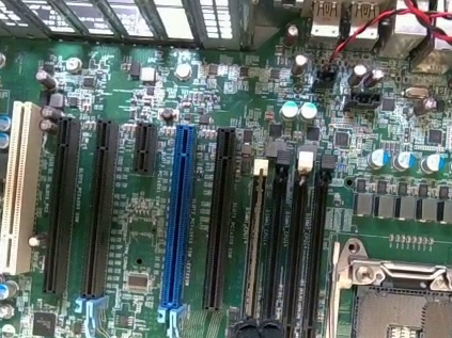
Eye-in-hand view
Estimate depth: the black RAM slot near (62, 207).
213 mm
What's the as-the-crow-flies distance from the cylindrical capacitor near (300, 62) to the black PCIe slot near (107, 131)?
100 mm
